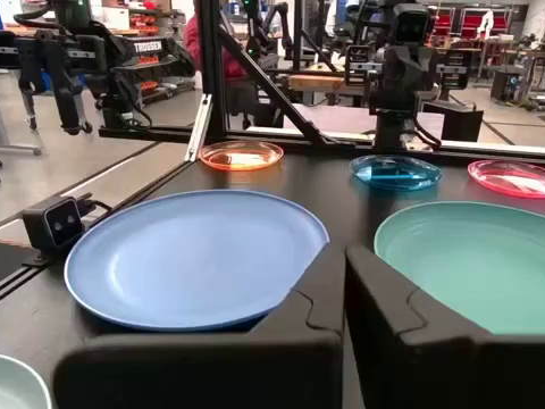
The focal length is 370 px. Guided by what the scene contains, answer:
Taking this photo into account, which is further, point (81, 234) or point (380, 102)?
point (380, 102)

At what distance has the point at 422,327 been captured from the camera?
0.191ft

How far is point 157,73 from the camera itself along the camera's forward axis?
0.94 m

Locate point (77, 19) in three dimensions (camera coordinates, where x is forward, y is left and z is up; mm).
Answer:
(704, 353, 337)

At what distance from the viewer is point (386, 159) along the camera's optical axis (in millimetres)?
660

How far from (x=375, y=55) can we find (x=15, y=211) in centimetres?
265.7

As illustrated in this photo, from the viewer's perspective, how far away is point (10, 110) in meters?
4.46

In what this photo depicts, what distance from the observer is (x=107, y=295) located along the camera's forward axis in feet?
1.10

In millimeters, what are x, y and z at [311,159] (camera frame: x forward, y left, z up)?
(704, -76, 85)

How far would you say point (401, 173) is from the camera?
0.61 metres

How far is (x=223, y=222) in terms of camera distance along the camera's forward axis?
1.466 feet

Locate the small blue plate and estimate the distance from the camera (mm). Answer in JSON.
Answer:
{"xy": [396, 172], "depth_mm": 611}

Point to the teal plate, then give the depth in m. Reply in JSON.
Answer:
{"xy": [510, 267], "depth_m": 0.377}

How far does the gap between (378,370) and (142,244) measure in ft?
1.21

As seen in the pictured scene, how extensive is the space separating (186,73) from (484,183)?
2.467ft

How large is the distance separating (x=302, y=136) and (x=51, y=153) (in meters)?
3.52

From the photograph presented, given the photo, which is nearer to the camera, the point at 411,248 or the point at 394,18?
the point at 411,248

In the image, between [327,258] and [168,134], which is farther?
[168,134]

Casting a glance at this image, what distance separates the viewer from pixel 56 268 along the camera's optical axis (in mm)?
391
